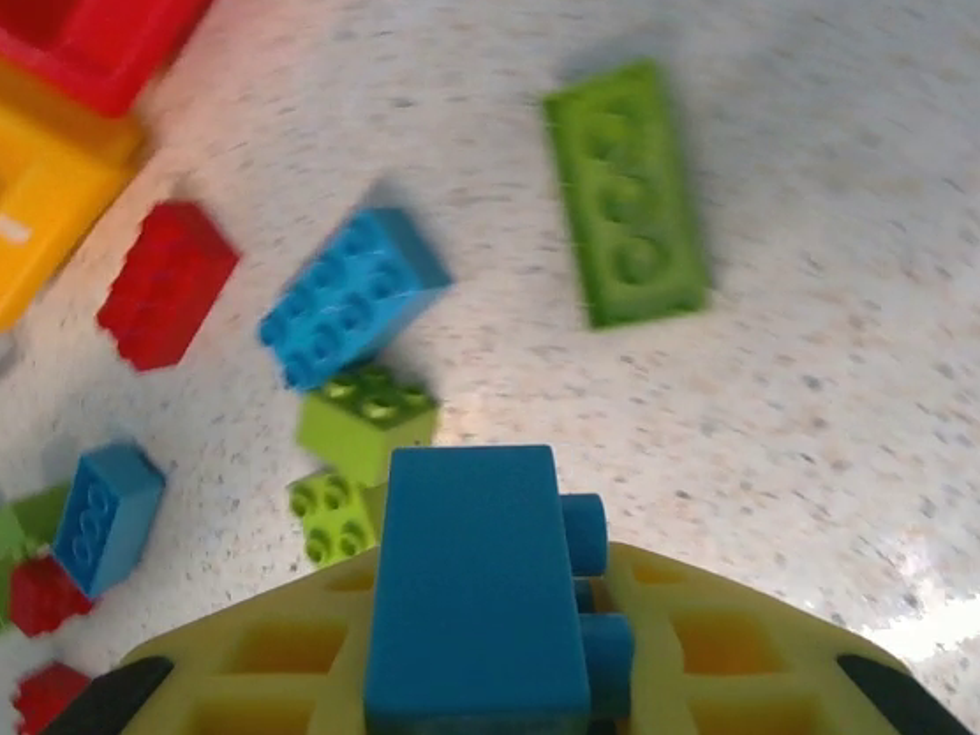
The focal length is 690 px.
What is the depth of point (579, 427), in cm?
20.3
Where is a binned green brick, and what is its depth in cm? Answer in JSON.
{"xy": [621, 159], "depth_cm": 17.3}
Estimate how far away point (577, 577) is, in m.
0.082
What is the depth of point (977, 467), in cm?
15.6
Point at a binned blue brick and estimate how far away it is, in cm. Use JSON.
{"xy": [117, 487], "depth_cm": 28.4}
